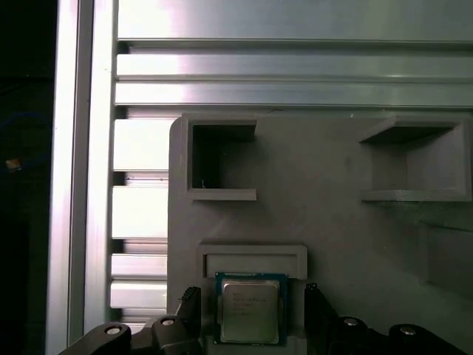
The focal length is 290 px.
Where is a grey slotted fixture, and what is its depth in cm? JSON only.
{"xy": [378, 58], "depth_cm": 17.6}
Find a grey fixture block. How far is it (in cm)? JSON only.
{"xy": [421, 163], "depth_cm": 15.0}
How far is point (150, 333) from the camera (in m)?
0.106
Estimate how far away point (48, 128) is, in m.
1.042
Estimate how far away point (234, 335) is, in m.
0.149
